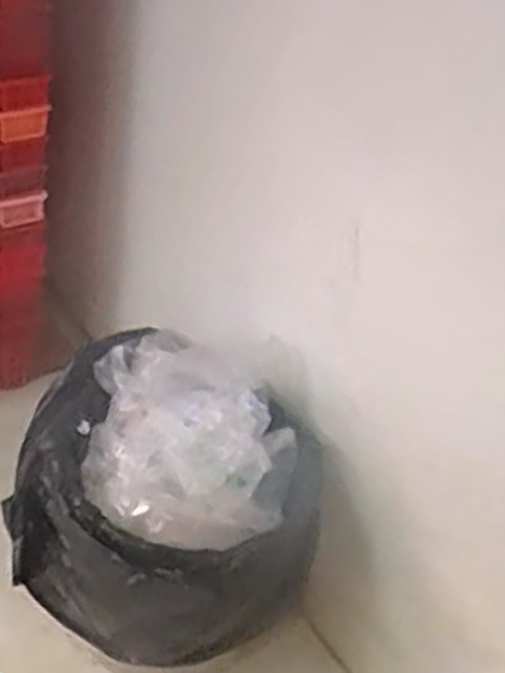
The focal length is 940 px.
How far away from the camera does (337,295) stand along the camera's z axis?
1503mm

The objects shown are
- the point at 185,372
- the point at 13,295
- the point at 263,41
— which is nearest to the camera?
the point at 263,41

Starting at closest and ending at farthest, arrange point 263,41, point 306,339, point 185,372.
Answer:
point 263,41, point 185,372, point 306,339

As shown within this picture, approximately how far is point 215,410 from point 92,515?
22.7 centimetres

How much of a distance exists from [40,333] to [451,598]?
101.3 cm

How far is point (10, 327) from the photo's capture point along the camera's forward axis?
6.156 feet

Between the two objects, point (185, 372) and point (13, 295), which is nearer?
point (185, 372)

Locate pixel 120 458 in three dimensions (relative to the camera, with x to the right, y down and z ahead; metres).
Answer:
(-0.190, 0.174, 1.344)

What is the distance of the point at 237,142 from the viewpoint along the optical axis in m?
1.50

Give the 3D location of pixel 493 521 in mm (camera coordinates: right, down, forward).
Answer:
(309, 239, 1297)

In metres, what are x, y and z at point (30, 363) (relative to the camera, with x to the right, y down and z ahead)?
(-0.479, 0.058, 1.994)

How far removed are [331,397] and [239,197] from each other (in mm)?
365

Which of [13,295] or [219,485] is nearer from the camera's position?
[219,485]

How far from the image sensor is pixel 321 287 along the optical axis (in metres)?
1.53

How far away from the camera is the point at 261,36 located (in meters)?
1.26

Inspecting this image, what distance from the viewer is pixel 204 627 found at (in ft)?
4.39

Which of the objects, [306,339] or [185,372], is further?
[306,339]

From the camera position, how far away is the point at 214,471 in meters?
1.40

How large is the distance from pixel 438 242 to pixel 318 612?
25.36 inches

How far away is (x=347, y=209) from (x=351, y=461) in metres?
0.40

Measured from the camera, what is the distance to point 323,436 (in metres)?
1.57

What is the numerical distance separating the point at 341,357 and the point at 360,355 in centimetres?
3.9

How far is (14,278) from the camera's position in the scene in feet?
5.89
